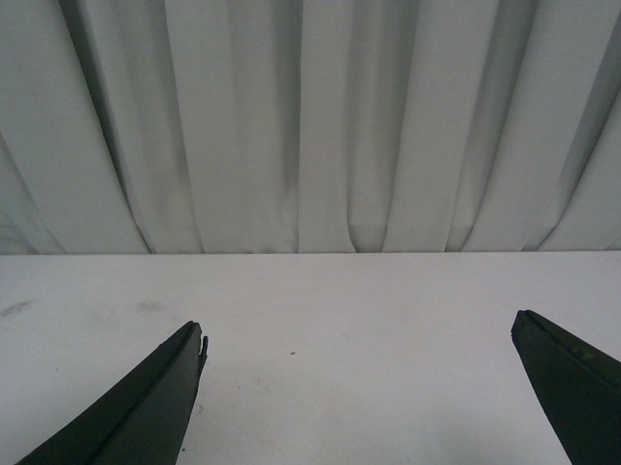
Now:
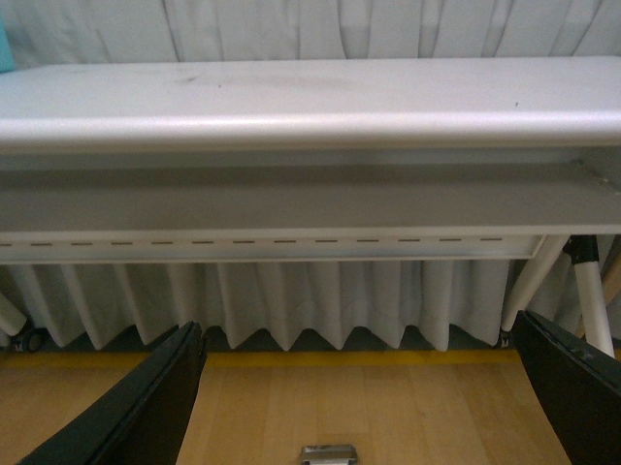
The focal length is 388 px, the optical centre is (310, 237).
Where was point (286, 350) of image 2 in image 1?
hidden
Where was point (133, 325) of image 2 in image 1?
hidden
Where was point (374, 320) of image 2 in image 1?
hidden
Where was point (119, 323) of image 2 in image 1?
hidden
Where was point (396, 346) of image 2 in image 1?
hidden
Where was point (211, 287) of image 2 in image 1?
hidden
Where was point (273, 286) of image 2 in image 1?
hidden
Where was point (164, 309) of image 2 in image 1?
hidden
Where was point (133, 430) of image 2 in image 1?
on the gripper
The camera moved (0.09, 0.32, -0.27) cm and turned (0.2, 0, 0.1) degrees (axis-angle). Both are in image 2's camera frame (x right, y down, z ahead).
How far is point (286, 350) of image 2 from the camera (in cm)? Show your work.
In image 1: hidden, so can't triangulate
Estimated depth ≈ 88.6 cm
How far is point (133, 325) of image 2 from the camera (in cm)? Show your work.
In image 1: hidden, so can't triangulate
Estimated depth ≈ 94.2 cm
